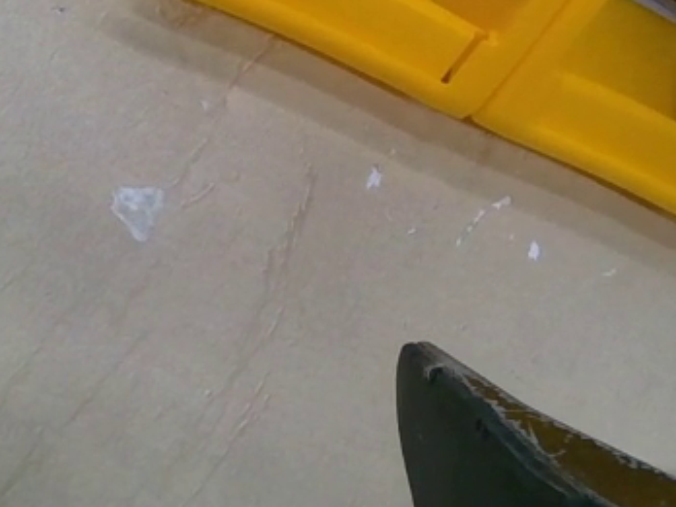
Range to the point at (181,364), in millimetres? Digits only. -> 253
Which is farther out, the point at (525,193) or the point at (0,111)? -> point at (525,193)
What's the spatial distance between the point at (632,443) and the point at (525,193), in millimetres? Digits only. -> 103
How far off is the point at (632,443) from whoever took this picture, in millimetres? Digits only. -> 335
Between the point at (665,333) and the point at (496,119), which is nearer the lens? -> point at (496,119)
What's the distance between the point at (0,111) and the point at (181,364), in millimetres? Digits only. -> 93
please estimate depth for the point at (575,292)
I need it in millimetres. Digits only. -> 330
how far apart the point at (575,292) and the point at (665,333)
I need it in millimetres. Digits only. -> 47
